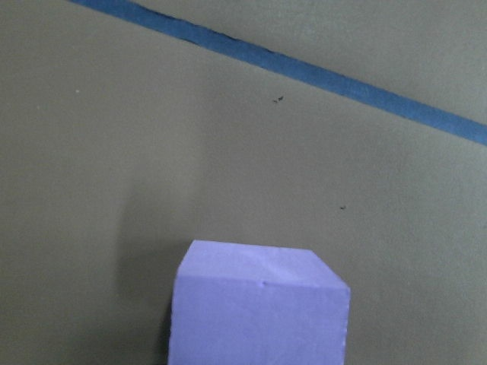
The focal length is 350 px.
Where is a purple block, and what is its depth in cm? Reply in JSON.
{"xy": [253, 304], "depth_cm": 11.8}
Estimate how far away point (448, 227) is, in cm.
18.3
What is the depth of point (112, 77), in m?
0.175
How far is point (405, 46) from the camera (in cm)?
18.1
